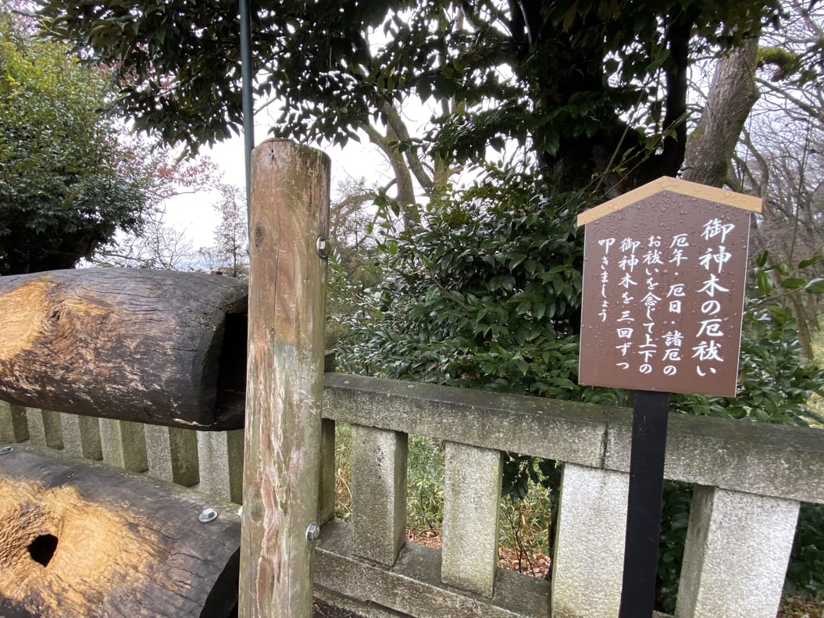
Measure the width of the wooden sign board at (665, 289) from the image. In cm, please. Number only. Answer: 33.8
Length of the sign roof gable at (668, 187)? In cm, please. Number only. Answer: 37.3
